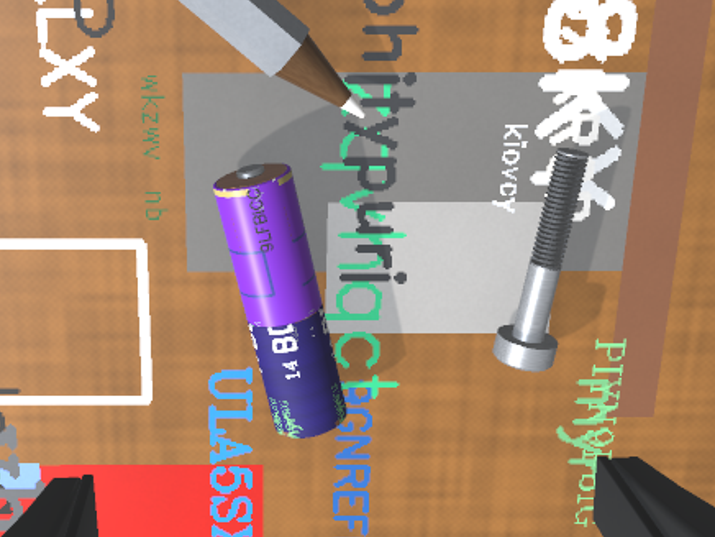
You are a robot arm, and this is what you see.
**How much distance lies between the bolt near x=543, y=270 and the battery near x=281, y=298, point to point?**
4.8 centimetres

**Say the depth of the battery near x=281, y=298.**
18.7 centimetres

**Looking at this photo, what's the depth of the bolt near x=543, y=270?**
19.6 centimetres

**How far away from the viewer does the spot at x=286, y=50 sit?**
17.7 centimetres

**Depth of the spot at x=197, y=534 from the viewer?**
21.9 centimetres

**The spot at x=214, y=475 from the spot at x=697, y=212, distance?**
10.7 centimetres

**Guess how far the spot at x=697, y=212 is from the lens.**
20.5 centimetres

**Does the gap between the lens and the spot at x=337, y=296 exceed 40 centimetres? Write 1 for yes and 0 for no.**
0

